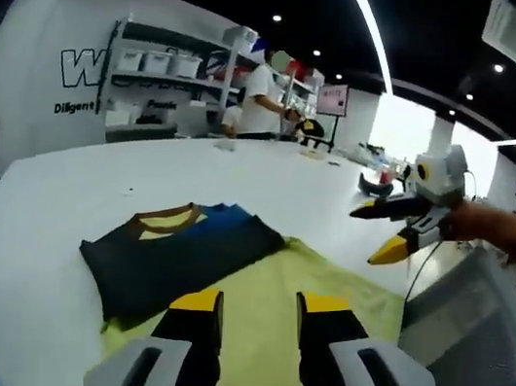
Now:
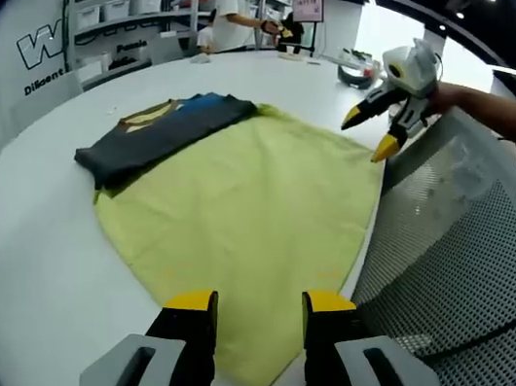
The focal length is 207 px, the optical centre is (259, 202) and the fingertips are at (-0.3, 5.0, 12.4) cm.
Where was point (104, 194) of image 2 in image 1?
[113, 328]
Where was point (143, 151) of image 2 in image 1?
[157, 280]
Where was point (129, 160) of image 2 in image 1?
[141, 290]
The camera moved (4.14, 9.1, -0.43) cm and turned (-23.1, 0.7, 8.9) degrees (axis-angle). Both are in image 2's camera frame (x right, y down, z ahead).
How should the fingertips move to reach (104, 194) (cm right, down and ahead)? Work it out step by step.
Same point in image 1: (113, 328)
Lens distortion: too large to triangulate
Depth by eye ≈ 18.5 cm
Right of the camera ≈ -17.5 cm
Down from the camera ≈ -0.8 cm
Offset = (right, down, depth) - fingertips = (-17.5, -0.8, 18.5) - (-0.3, 5.0, 12.4) = (-17.2, -5.8, 6.1) cm
Between the fingers? no
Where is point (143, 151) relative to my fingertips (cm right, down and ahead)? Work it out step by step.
Same point in image 1: (157, 280)
Lens distortion: too large to triangulate
Depth by eye ≈ 24.5 cm
Right of the camera ≈ -15.9 cm
Down from the camera ≈ -7.0 cm
Offset = (right, down, depth) - fingertips = (-15.9, -7.0, 24.5) - (-0.3, 5.0, 12.4) = (-15.6, -12.0, 12.1) cm
Between the fingers? no
